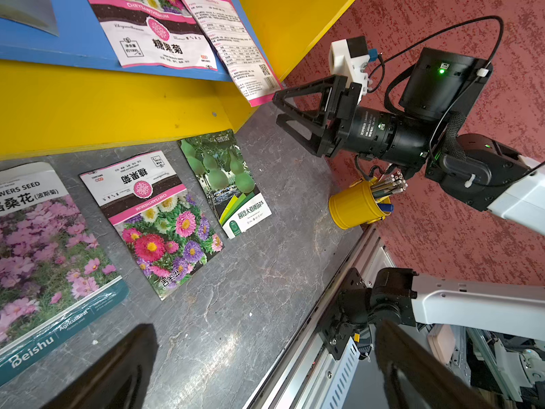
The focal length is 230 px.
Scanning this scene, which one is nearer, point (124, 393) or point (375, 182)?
point (124, 393)

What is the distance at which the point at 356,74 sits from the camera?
30.1 cm

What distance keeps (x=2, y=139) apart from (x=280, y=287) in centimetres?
40.1

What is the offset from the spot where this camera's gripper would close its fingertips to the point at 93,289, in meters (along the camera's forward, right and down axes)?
(0.141, -0.187, 0.035)

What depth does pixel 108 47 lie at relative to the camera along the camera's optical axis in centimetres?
19.2

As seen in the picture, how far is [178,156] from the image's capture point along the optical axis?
366mm

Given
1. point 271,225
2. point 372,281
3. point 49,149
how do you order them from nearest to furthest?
1. point 49,149
2. point 271,225
3. point 372,281

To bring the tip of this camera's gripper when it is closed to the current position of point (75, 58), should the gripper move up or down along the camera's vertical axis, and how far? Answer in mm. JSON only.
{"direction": "up", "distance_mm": 157}

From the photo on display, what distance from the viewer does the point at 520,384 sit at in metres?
0.960

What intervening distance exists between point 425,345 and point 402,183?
18.83 inches

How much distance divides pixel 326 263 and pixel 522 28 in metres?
0.557

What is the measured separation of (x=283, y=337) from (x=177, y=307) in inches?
7.33

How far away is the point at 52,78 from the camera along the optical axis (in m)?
0.272

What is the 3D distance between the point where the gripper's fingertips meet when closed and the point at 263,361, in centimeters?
30.0

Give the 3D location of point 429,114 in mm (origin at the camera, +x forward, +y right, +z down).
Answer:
(263, 175, -95)

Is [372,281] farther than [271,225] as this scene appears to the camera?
Yes

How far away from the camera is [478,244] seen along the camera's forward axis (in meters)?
0.595

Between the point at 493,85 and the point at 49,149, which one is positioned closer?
the point at 49,149

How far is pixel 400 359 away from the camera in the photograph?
0.080 metres

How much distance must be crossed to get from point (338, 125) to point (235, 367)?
329 millimetres

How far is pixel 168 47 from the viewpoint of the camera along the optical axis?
234mm

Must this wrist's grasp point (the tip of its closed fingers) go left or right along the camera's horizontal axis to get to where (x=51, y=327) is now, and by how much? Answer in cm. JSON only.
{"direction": "left", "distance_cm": 20.4}

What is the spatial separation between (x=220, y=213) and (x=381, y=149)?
251 millimetres

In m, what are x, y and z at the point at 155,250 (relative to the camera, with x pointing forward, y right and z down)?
(0.294, -0.153, 0.056)

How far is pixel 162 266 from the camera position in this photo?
29.4cm

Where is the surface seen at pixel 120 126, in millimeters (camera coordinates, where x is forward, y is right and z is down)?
(310, -211, -101)

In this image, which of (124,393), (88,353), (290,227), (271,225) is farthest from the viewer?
(290,227)
